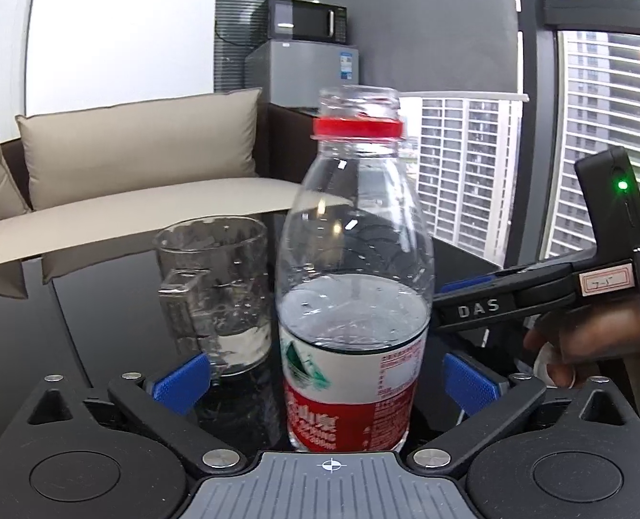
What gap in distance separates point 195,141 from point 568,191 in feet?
4.93

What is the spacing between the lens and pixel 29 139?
1.03m

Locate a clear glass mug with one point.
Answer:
(218,287)

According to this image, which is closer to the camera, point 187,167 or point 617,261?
point 617,261

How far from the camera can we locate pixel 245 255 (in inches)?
9.33

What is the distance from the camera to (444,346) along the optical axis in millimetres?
296

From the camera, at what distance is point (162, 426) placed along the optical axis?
72mm

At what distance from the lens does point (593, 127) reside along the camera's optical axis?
102.5 cm

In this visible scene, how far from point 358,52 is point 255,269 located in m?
1.92

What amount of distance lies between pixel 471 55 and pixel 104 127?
58.26 inches

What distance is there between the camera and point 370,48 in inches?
69.38

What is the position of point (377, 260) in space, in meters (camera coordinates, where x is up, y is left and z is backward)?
(0.000, -0.021, -0.132)

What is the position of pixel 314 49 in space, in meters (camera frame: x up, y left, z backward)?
(1.089, 0.029, -1.662)

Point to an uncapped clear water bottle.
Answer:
(353, 297)

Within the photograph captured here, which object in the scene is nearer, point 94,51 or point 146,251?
point 146,251

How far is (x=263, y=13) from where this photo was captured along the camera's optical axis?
5.590 ft

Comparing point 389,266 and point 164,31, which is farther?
point 164,31

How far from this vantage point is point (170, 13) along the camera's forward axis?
1346 mm

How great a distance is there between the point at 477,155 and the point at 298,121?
759 millimetres
